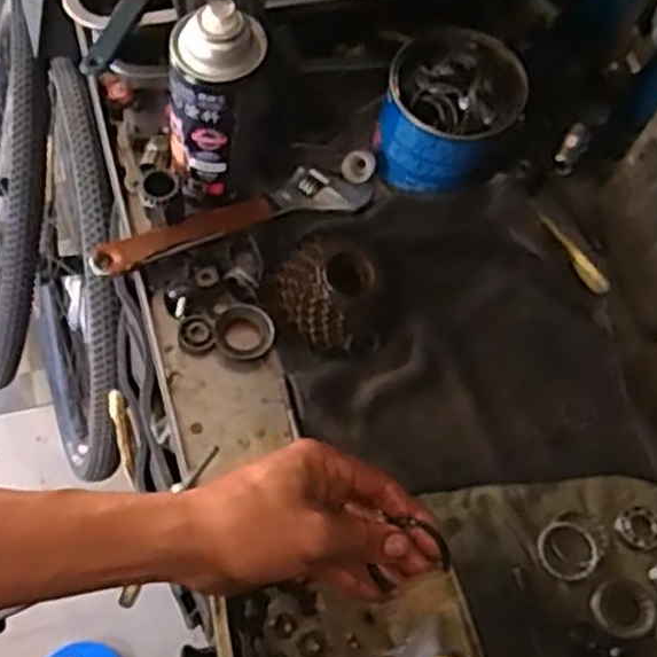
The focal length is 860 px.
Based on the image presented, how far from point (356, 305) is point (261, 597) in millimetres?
226

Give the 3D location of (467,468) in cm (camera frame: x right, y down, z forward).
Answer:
(9.6, 10.0, 62.7)

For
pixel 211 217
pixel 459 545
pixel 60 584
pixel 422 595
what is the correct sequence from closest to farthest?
pixel 60 584 < pixel 422 595 < pixel 459 545 < pixel 211 217

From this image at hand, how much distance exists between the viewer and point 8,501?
40.4 centimetres

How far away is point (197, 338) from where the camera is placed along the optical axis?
636mm

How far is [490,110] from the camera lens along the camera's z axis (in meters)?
0.667

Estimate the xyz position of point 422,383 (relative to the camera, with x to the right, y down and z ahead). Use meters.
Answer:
(0.068, 0.042, 0.654)

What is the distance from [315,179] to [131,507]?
1.208 ft

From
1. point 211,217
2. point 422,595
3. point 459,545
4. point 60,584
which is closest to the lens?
point 60,584

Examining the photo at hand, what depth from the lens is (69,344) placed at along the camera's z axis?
1.411 metres

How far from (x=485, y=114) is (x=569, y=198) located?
128 mm

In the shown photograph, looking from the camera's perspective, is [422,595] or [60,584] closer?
[60,584]

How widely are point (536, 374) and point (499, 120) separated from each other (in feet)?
0.626

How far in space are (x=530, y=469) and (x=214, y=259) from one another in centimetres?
28.3

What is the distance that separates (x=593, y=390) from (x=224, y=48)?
1.200ft

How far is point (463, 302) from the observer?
686 mm

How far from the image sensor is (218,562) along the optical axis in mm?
427

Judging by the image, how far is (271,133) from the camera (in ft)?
2.329

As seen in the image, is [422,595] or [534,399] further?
[534,399]

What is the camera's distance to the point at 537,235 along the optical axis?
704 mm

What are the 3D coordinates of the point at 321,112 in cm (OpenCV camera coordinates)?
(-0.8, -18.0, 72.6)

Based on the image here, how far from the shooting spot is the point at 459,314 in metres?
0.683

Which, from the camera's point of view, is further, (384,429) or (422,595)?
(384,429)
